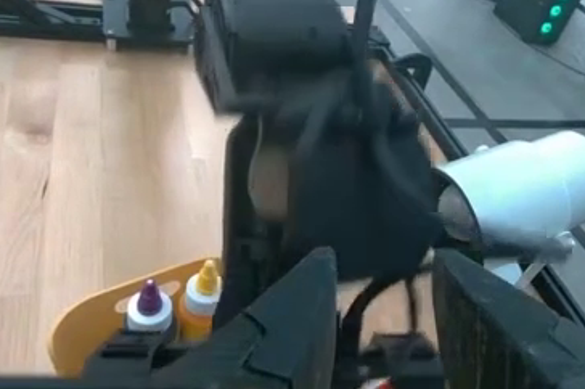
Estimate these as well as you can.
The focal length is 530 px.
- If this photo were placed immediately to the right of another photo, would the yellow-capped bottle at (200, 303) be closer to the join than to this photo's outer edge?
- Yes.
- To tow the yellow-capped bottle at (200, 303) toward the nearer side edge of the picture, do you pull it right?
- No.
